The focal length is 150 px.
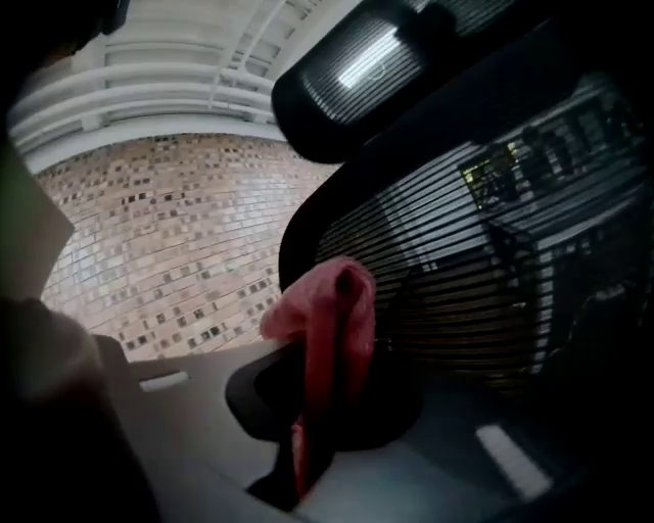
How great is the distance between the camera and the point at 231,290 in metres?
0.78

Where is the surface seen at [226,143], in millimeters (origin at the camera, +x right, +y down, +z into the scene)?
(-876, -973, 993)

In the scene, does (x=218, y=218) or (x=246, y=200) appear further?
(x=246, y=200)

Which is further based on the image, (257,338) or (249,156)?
(249,156)

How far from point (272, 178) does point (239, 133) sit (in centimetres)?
60.2

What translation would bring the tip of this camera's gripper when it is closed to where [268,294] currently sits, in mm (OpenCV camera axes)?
(-376, 185, 814)

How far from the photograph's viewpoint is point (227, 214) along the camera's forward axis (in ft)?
2.91

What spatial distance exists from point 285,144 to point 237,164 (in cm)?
74.1

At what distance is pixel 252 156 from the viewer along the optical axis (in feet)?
3.75

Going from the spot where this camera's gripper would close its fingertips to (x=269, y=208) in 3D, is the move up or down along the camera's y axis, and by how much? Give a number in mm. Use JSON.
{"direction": "up", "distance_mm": 426}

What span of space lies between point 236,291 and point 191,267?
286mm

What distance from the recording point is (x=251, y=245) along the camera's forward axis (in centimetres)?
94.4

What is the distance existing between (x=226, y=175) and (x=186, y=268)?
2.389ft

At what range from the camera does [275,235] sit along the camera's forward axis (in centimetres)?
108.5

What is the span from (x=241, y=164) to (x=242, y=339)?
127.5 centimetres

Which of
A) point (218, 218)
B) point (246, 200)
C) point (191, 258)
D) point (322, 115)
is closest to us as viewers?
point (322, 115)

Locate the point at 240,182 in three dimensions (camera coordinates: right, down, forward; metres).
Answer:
(-0.669, -0.568, 1.008)

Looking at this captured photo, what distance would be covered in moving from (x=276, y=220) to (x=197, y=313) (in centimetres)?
81.0

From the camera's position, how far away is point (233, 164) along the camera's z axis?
99.9 centimetres

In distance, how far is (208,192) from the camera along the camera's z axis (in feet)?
2.72

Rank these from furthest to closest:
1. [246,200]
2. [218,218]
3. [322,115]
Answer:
[246,200] → [218,218] → [322,115]

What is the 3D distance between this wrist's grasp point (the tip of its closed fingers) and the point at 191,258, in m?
0.94

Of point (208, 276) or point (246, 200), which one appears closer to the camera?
point (208, 276)

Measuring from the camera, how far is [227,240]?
0.85 meters

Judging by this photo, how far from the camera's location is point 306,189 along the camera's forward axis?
4.784 ft

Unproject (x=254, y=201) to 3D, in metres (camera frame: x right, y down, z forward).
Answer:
(-0.550, -0.413, 1.047)
